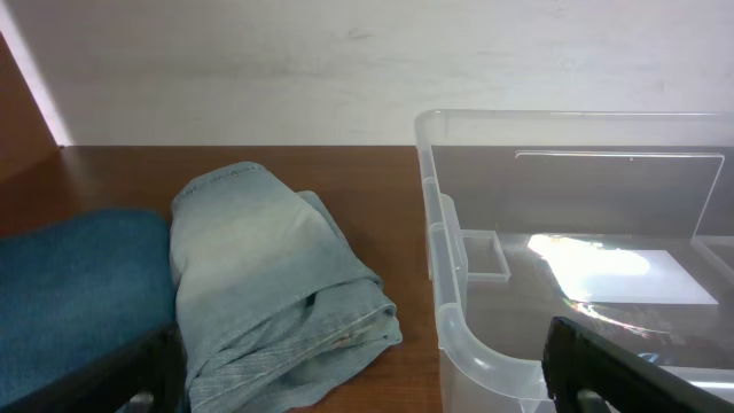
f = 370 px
<question>quick one: in the image, would the container near x=579, y=200 go down or up to get to the light jeans near x=287, y=310?</question>
<answer>Down.</answer>
<question>Which horizontal direction should the container near x=579, y=200 be moved so that it is in the centre of the image, not off to one side?</question>
<answer>Left.</answer>
<question>Does moving the light jeans near x=287, y=310 to where the container near x=579, y=200 is mean moving it farther from the camera or closer to the camera?</question>
<answer>Farther.</answer>
<question>Horizontal position check: is the light jeans near x=287, y=310 right or left of the container near x=579, y=200 in the image?</question>
<answer>Left.</answer>
